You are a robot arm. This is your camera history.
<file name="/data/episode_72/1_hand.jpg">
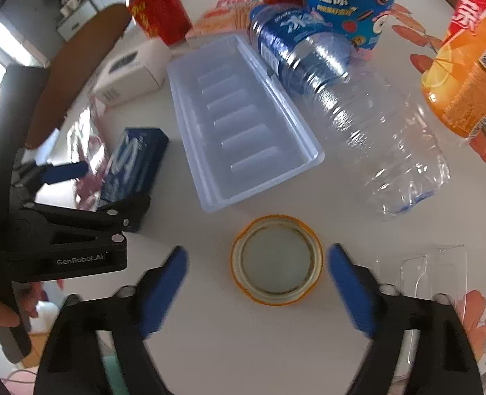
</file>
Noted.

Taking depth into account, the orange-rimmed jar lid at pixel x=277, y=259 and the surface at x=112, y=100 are 257 millimeters apart.
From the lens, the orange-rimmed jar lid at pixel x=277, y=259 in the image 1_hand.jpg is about 130 millimeters away.
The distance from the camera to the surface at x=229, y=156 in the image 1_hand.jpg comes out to 156 millimeters.
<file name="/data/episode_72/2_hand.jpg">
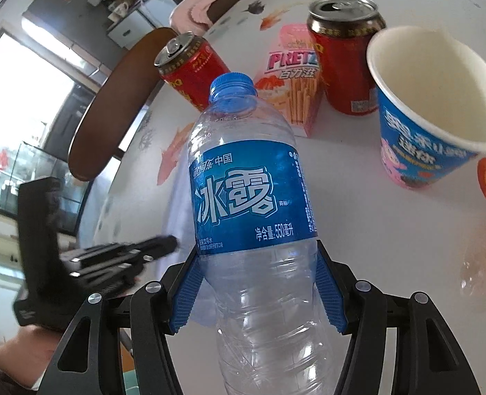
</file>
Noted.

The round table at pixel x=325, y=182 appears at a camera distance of 177 millimeters.
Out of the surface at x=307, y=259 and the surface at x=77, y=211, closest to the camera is the surface at x=307, y=259.
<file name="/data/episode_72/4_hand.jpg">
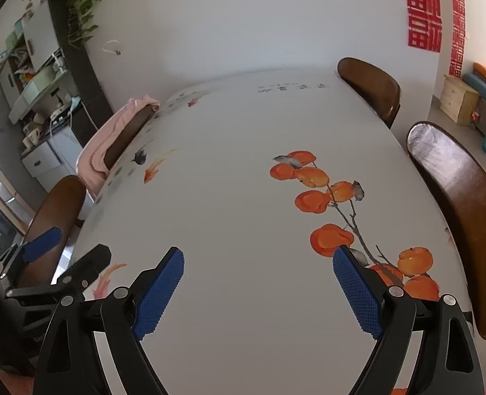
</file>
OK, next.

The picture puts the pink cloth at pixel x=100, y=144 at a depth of 591 millimeters.
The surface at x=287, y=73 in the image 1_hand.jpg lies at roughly 124 millimeters from the camera.
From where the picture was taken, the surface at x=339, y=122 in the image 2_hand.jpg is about 183 millimeters away.
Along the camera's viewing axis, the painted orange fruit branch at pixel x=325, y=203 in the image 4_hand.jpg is 314 millimeters out.
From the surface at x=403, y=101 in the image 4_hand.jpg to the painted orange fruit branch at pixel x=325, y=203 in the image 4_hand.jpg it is 1059 millimeters.
